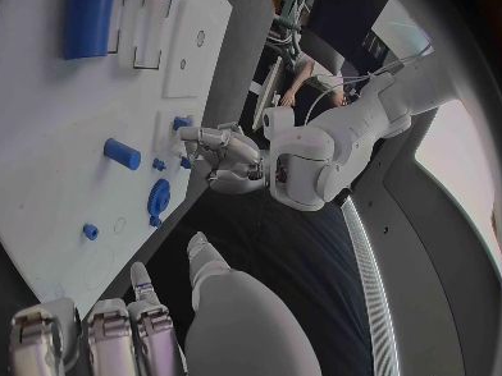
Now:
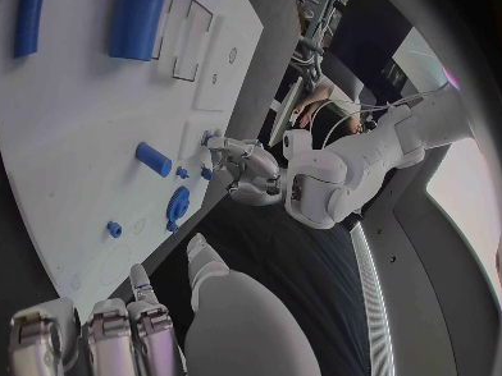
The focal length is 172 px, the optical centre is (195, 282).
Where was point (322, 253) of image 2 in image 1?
[314, 231]
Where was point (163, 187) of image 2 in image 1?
[139, 182]
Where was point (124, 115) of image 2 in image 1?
[88, 115]
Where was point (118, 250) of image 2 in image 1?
[100, 252]
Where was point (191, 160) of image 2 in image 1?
[167, 150]
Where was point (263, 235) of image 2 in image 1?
[253, 220]
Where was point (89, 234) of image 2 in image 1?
[65, 240]
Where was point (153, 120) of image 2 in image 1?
[120, 115]
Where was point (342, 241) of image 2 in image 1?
[334, 217]
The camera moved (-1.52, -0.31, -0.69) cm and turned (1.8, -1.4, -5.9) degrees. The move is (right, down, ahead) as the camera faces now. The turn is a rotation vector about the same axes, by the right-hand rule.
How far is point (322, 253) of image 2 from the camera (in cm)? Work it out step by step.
In image 1: (314, 231)
Lens distortion: too large to triangulate
Depth ≈ 149.5 cm
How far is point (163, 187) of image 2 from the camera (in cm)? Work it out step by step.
In image 1: (139, 182)
Lens distortion: too large to triangulate
Depth ≈ 25.3 cm
